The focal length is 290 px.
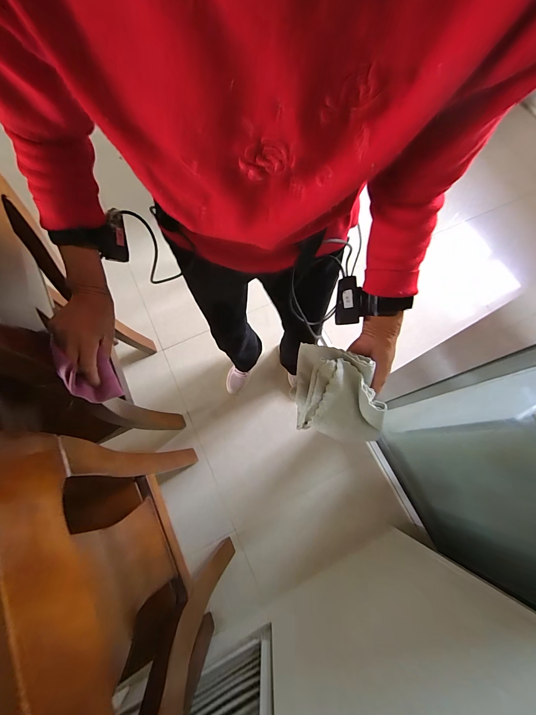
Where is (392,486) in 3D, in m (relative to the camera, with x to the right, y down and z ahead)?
(0.478, 0.497, 1.109)

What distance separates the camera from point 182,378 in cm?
125.7

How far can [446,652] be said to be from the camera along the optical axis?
0.668 meters

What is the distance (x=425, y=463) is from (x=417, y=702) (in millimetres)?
561

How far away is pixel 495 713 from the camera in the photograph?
53.1 centimetres

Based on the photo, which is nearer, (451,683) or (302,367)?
(302,367)

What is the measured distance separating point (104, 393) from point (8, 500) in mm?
176

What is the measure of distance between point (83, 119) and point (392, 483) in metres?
1.272

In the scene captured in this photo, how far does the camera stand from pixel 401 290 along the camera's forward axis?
15.33 inches

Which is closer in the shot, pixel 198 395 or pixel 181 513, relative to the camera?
pixel 181 513

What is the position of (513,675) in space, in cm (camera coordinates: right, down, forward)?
(46.7, 60.7, 54.5)

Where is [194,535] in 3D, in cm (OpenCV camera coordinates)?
(-25.9, 63.2, 103.5)

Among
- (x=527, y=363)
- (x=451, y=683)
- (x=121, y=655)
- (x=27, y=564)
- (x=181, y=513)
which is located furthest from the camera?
(x=181, y=513)

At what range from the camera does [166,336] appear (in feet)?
4.315

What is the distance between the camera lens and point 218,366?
4.203ft

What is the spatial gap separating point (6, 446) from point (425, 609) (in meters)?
1.031

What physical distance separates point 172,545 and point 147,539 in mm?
111

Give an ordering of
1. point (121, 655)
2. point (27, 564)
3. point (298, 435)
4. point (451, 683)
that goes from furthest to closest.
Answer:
point (298, 435), point (451, 683), point (121, 655), point (27, 564)

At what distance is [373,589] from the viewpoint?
89.9 centimetres

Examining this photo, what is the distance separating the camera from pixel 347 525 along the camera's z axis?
1.075 m

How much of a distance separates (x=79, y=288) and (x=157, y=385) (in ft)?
2.794

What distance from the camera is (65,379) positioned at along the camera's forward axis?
1.305 ft

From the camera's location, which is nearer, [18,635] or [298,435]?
[18,635]
